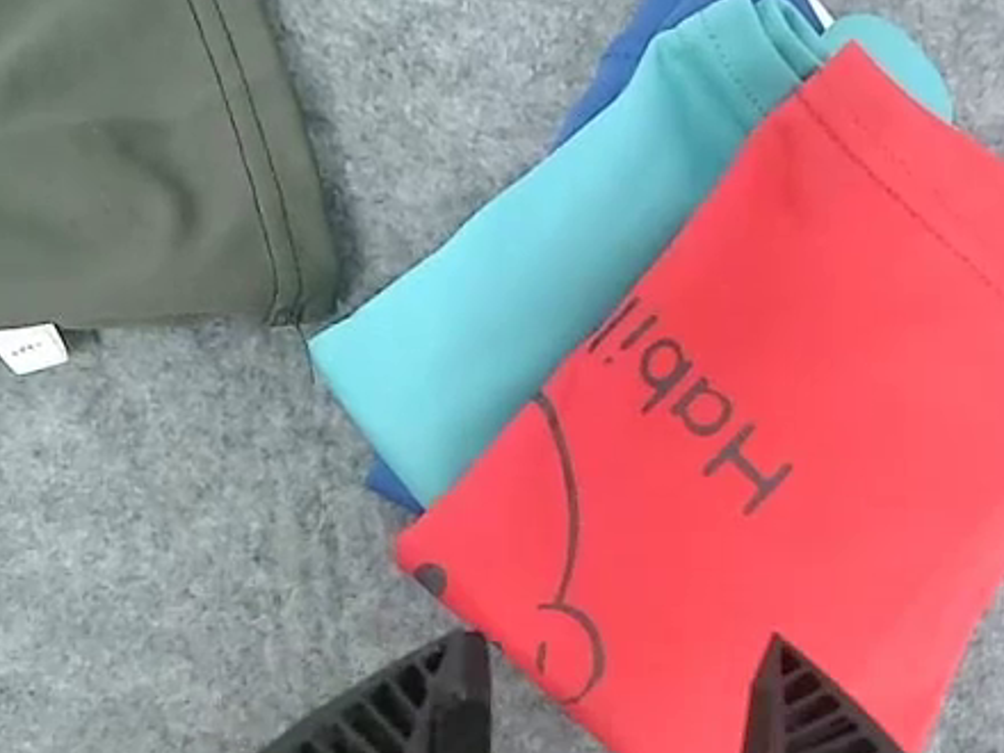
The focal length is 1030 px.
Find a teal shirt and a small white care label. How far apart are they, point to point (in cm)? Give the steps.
Teal shirt: at (439, 359), depth ≈ 25.7 cm
Small white care label: at (33, 347), depth ≈ 26.8 cm
Difference across the image ≈ 10.6 cm
Depth difference = 26.8 − 25.7 = 1.1 cm
Straight-line distance = √(difference across the image² + depth difference²) = √(10.6² + 1.1²) = 10.7 cm
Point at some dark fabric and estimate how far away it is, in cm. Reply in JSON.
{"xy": [60, 135], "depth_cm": 26.8}
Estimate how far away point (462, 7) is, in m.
0.293
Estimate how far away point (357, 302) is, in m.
0.287
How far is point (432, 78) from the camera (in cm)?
29.1
